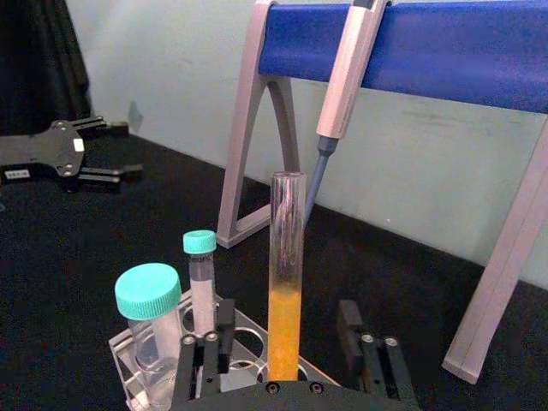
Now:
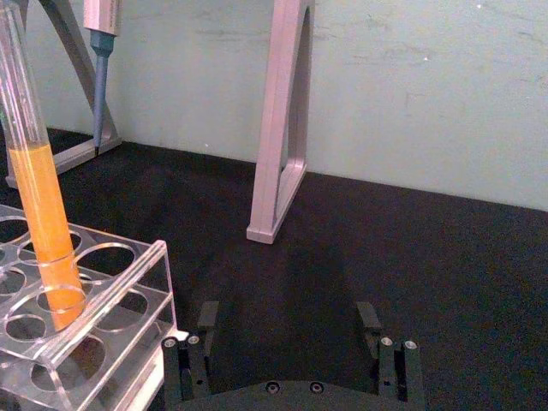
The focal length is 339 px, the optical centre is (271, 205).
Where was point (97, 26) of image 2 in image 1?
[328, 133]
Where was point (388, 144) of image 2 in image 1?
out of view
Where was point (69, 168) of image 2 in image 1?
[260, 228]
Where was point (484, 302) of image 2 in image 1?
out of view
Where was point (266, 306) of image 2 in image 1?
out of view
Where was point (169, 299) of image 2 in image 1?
out of view
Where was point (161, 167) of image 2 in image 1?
[342, 240]
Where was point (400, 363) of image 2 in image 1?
on the gripper
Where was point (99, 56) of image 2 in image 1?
[321, 156]
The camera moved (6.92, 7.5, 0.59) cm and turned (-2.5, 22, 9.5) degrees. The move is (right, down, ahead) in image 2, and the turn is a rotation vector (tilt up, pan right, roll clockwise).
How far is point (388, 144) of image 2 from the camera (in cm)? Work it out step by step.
Same point in image 1: out of view, so can't triangulate
Estimated depth ≈ 41.4 cm
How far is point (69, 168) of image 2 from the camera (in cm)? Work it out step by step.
Same point in image 1: (260, 228)
Lens distortion: small
With the camera's turn undone = (260, 228) rotated by (2.5, -22, -9.5) degrees = (125, 228)
Disparity in y = 228 - 168 = 60 px
Pixels from centre = 228 - 205 = 23 px
Depth = (focal length * move down - pixels from centre * move ahead) / disparity = (339 * 7.5 - 23 * 0.59) / 60 = (2542.5 - 13.57) / 60 = 2528.93 / 60 = 42.1 cm
